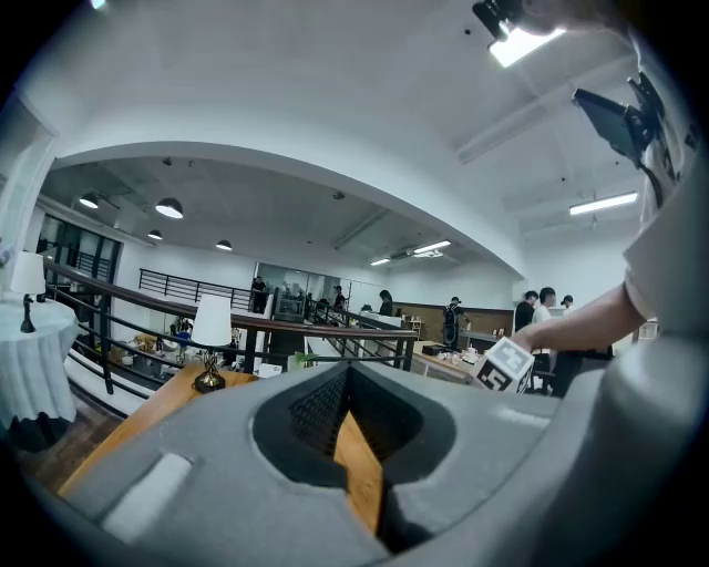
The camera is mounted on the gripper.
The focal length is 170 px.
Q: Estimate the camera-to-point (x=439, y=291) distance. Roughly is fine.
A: 502 cm
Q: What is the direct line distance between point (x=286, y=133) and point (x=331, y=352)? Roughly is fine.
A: 355 cm
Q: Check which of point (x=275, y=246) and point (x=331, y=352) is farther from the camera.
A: Point (x=275, y=246)
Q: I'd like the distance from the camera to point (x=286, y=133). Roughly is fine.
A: 105 cm
